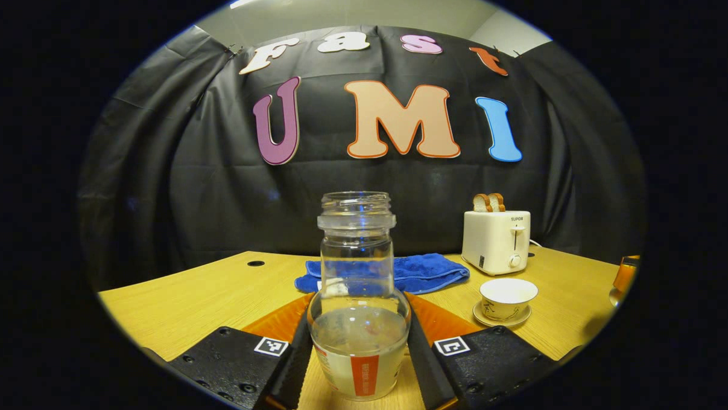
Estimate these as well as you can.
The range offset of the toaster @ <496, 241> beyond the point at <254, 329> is 27.4 centimeters.
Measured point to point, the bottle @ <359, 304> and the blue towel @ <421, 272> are 33.0 centimeters apart.
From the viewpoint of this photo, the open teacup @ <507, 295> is 17.4 centimeters away.
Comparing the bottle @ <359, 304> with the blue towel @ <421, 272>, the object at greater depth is the blue towel.
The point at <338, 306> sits 8.5 centimeters from the camera.
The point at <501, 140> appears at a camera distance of 49.8 centimeters.
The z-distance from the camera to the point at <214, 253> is 57.2 centimeters.
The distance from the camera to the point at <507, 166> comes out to 50.3 centimeters.
